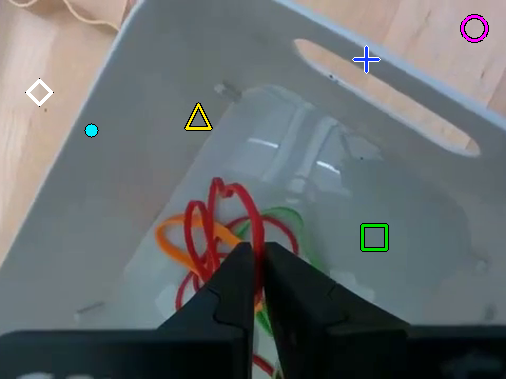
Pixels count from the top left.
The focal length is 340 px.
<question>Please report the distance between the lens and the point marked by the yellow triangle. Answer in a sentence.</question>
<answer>It's roughly 15.5 cm from the lens.</answer>
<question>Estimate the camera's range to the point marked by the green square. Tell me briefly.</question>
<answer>15.4 cm or so.</answer>
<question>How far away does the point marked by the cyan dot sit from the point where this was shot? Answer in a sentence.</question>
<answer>It's 10.9 cm away.</answer>
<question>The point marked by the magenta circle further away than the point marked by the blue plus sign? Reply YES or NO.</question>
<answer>YES</answer>
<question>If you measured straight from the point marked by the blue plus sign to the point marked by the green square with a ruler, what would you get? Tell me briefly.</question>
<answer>Around 9.2 cm, point to point.</answer>
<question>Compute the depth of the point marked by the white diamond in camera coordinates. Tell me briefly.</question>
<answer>20.7 cm.</answer>
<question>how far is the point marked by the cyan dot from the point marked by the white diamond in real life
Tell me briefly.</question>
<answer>Somewhere around 13.6 cm.</answer>
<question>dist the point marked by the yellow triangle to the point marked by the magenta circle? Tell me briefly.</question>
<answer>About 11.8 cm apart.</answer>
